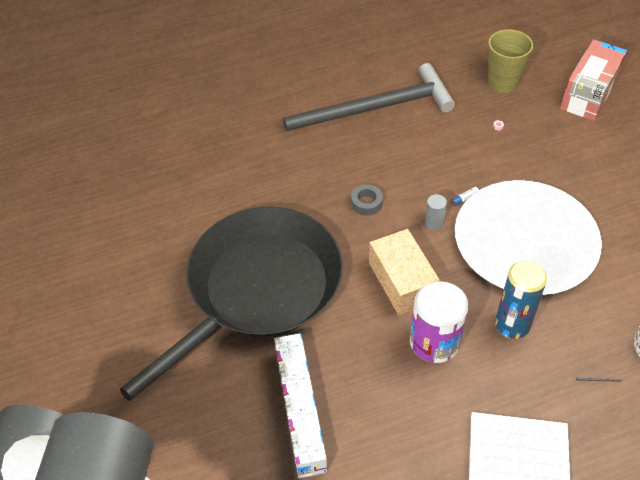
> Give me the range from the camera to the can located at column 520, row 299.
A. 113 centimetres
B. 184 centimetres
A
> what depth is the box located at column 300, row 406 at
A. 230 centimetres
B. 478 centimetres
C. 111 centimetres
C
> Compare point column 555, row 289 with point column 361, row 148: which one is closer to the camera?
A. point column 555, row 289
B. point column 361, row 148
A
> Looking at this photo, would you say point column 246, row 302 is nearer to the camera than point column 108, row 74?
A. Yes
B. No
A
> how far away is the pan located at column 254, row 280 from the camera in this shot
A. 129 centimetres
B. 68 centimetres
A
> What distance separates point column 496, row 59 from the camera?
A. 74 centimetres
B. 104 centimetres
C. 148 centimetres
C
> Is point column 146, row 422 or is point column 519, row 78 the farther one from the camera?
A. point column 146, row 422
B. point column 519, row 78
B
